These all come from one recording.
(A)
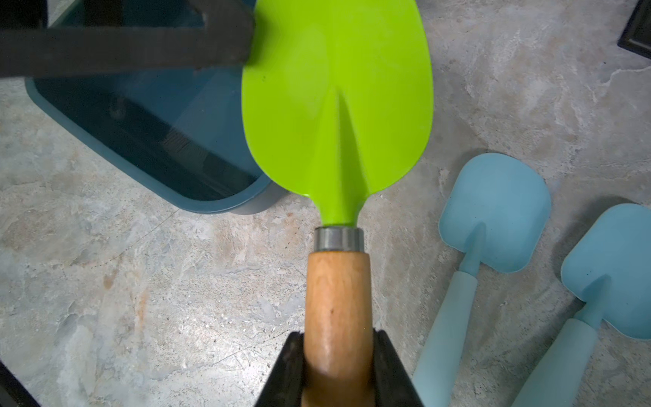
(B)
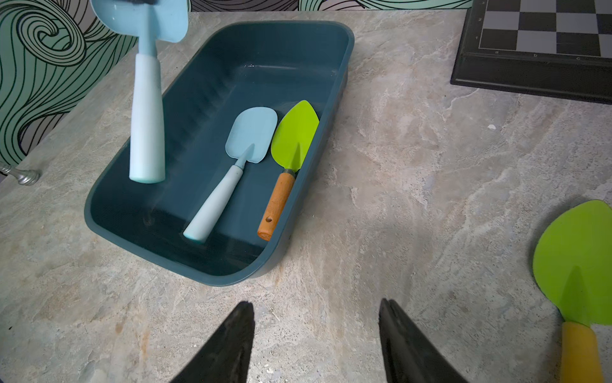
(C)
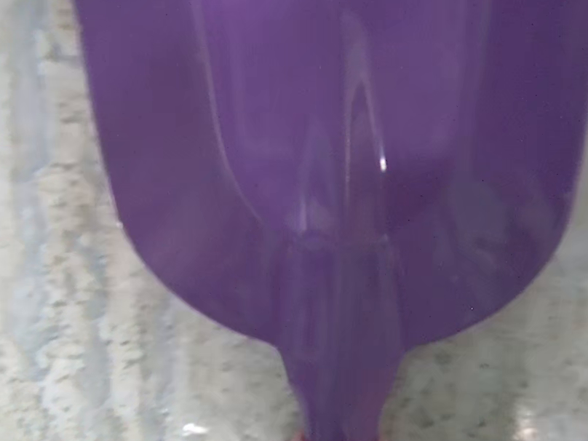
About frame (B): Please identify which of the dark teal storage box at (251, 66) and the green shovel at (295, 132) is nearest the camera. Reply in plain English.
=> Of the dark teal storage box at (251, 66) and the green shovel at (295, 132), the one in front from the camera's view is the green shovel.
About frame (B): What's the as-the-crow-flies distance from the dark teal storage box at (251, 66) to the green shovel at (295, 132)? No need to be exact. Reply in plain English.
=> The real-world distance between the dark teal storage box at (251, 66) and the green shovel at (295, 132) is approximately 194 millimeters.
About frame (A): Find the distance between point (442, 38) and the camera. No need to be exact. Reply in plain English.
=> The camera sees point (442, 38) at a depth of 258 millimeters.
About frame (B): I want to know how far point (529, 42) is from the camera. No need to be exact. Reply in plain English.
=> Point (529, 42) lies at roughly 278 millimeters from the camera.
